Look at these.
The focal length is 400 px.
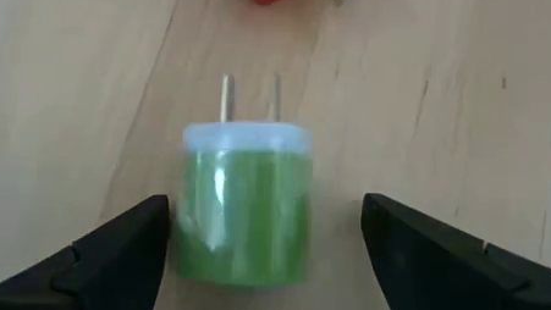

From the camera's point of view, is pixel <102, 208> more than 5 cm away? Yes
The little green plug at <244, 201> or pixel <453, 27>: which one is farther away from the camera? pixel <453, 27>
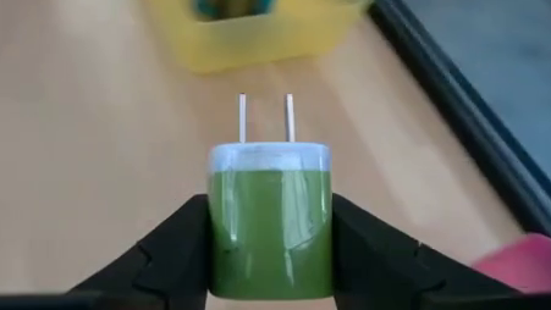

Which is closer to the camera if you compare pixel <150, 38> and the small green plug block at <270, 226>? small green plug block at <270, 226>
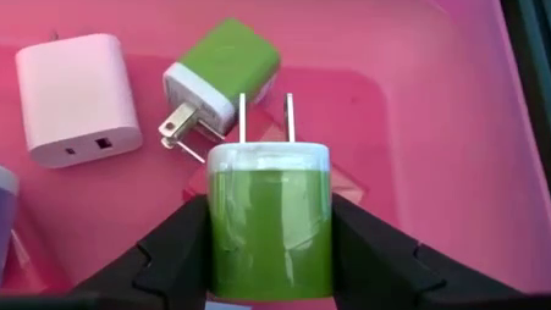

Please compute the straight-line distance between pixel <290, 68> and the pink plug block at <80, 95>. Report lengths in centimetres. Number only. 10
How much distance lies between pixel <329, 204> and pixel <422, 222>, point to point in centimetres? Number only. 10
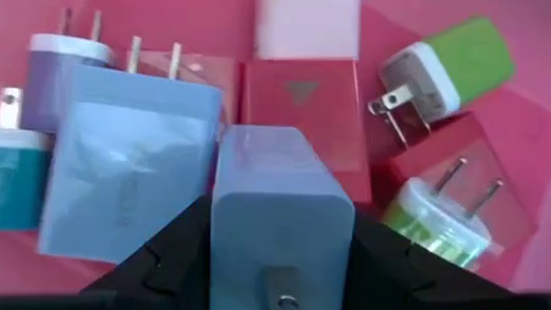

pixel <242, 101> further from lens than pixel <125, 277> Yes
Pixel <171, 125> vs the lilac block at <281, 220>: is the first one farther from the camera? Yes
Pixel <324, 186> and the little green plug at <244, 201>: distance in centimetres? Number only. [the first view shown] 3
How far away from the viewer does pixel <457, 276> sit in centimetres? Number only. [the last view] 7
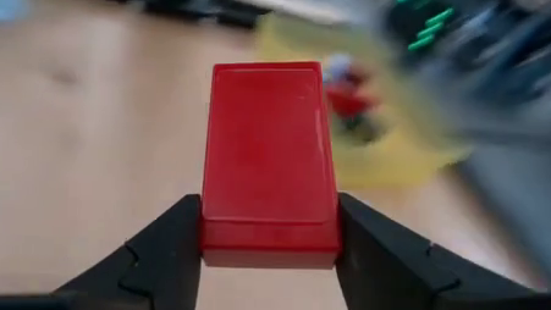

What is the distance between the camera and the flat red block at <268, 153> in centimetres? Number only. 11
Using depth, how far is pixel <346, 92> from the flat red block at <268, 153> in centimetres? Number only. 37
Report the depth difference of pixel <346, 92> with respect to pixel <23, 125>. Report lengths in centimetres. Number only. 14
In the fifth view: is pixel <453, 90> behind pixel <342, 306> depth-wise Yes
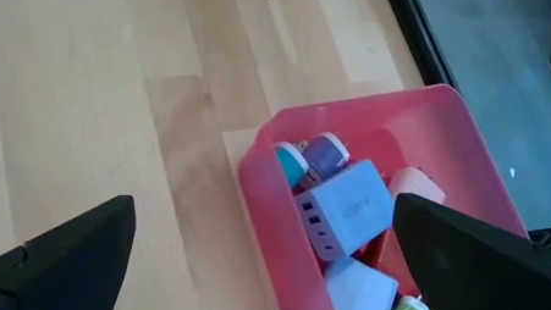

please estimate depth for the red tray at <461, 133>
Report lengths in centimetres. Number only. 33
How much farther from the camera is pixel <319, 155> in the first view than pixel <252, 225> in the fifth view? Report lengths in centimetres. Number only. 2
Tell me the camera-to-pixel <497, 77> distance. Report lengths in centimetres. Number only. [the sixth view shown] 215
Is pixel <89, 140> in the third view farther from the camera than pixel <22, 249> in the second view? No
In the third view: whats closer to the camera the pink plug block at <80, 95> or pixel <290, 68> pink plug block at <80, 95>
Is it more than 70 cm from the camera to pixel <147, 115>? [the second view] No
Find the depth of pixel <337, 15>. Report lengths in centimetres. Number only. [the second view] 37
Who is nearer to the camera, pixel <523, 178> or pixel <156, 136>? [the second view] pixel <156, 136>
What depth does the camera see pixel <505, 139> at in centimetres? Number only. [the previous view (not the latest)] 299
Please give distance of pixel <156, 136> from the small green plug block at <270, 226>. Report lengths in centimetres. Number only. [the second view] 25
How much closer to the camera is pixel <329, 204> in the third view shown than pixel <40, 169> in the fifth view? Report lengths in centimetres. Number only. 21
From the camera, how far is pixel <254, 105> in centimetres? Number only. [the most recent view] 31
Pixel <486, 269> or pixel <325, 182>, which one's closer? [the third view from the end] pixel <325, 182>
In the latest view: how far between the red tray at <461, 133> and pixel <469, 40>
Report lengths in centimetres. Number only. 209
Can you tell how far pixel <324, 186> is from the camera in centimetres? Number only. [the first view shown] 12
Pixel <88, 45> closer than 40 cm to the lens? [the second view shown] Yes
